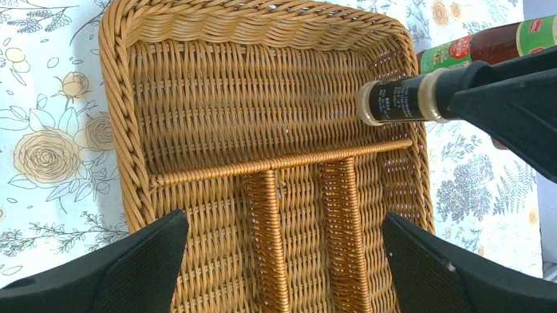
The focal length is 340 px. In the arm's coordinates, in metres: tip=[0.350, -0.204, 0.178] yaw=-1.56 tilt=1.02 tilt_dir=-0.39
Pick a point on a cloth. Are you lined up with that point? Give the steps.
Cloth: at (36, 200)
Going straight down, the gripper lands at: (183, 200)
Offset right in the picture ~ -0.100 m
Offset up in the picture ~ 0.003 m
Picture right, in the arm's axes = (cos(yaw), sin(yaw)) = (cos(-1.56), sin(-1.56)) = (0.011, -1.000)
Picture up, in the arm's axes = (-sin(yaw), cos(yaw)) = (1.000, 0.011)
Move = offset right * picture right + offset up * picture up = -0.100 * (0.011, -1.000) + 0.003 * (1.000, 0.011) = (0.002, 0.100) m
Target = tip + move = (0.350, -0.204) + (0.002, 0.100) = (0.352, -0.104) m
Length of the move = sqrt(0.002**2 + 0.100**2) = 0.100 m
Lined up (within 0.02 m)? 0.100 >= 0.02, so no
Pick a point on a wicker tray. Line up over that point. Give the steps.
Wicker tray: at (238, 69)
Going straight down, the gripper lands at: (183, 200)
Offset right in the picture ~ 0.048 m
Offset up in the picture ~ 0.118 m
Picture right, in the arm's axes = (cos(yaw), sin(yaw)) = (cos(-1.56), sin(-1.56)) = (0.011, -1.000)
Picture up, in the arm's axes = (-sin(yaw), cos(yaw)) = (1.000, 0.011)
Move = offset right * picture right + offset up * picture up = 0.048 * (0.011, -1.000) + 0.118 * (1.000, 0.011) = (0.119, -0.047) m
Target = tip + move = (0.350, -0.204) + (0.119, -0.047) = (0.469, -0.251) m
Length of the move = sqrt(0.119**2 + (-0.047)**2) = 0.128 m
Lined up before the move (within 0.02 m)? 0.128 >= 0.02, so no
